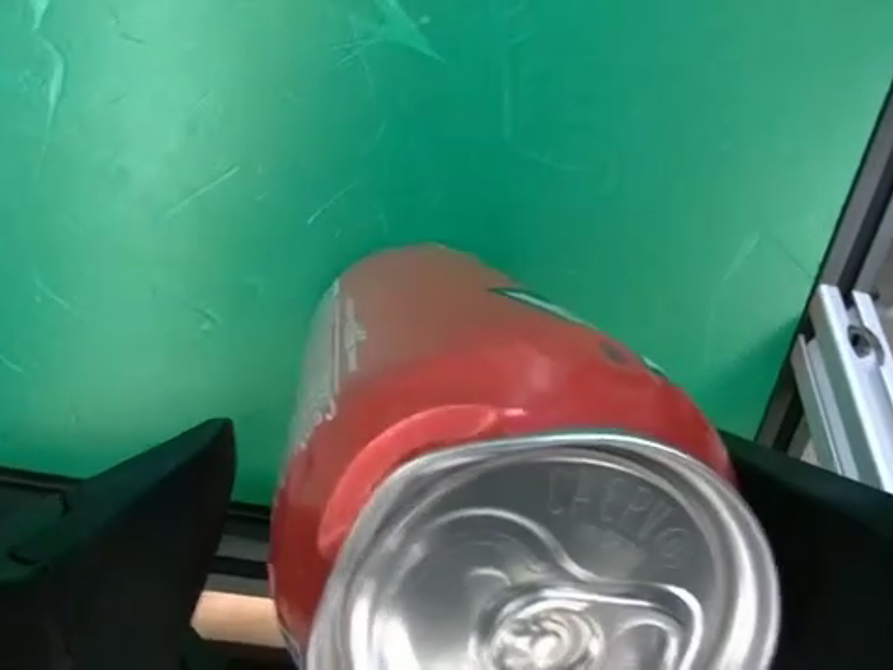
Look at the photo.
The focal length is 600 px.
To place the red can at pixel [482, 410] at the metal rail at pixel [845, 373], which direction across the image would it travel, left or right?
right
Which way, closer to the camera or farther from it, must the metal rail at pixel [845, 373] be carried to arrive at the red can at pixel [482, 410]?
closer
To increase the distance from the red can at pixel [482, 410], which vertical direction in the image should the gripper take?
down
